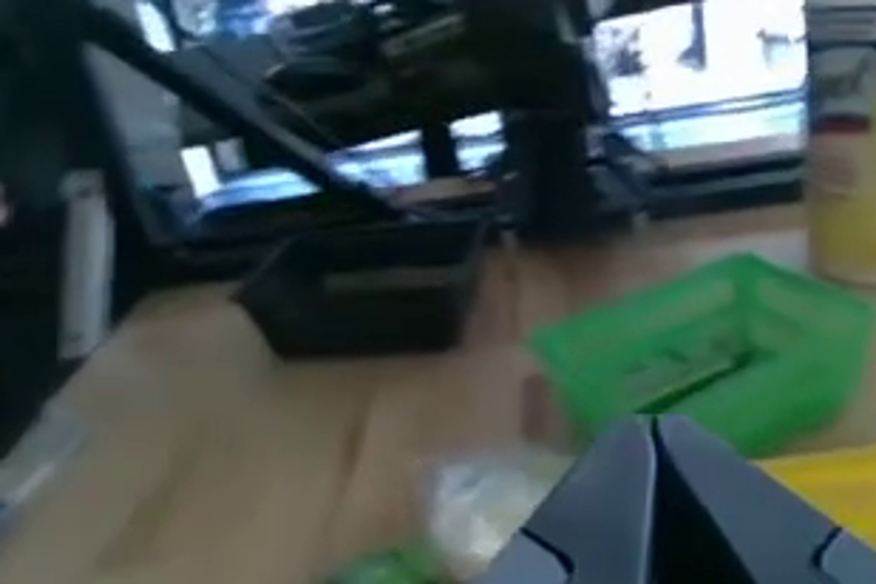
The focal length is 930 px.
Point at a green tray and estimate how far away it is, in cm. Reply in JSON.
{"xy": [730, 347], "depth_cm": 53.2}
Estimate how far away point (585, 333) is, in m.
0.501
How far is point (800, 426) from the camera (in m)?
0.466
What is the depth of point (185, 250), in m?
0.767
